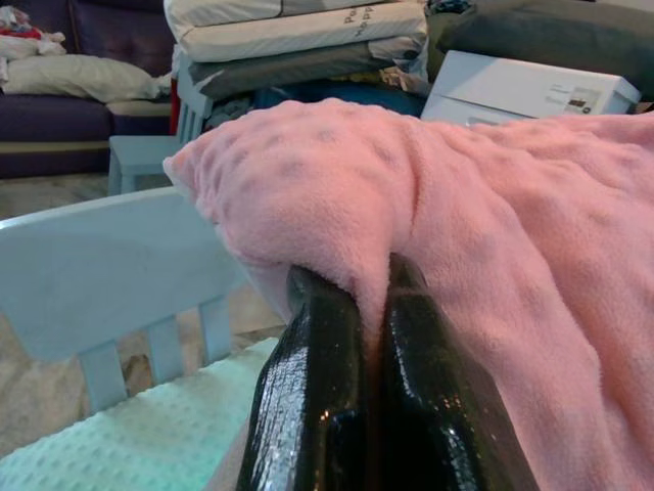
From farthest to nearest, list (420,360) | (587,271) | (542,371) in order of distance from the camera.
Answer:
(587,271) > (542,371) > (420,360)

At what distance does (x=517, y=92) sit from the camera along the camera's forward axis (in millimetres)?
878

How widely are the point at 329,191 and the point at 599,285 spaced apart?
7.8 cm

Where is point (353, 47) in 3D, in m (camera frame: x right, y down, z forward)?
(0.050, -0.484, 1.029)

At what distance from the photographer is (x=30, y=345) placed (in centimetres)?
48.4

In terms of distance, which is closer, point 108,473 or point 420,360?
point 420,360

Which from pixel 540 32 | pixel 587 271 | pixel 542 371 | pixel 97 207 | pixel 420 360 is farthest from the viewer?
pixel 540 32

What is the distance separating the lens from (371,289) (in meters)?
0.07

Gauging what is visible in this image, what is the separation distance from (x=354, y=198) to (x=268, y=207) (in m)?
0.02

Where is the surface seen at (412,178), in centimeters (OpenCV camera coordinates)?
(2.2, -1.7, 11.3)

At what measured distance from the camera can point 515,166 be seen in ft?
0.48

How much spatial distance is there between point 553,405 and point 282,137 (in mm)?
93

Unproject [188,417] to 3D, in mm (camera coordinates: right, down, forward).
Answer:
(-202, 245, 579)

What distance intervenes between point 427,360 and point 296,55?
105.6cm

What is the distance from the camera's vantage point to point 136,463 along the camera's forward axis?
0.51 meters

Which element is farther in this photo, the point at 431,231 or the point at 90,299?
the point at 90,299

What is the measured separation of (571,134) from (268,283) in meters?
0.15

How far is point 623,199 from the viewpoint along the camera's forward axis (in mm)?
135

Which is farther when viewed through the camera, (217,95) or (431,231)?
(217,95)

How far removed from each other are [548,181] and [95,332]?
0.55 meters

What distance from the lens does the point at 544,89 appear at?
33.49 inches

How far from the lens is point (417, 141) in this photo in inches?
4.74

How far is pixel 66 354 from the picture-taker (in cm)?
51.1
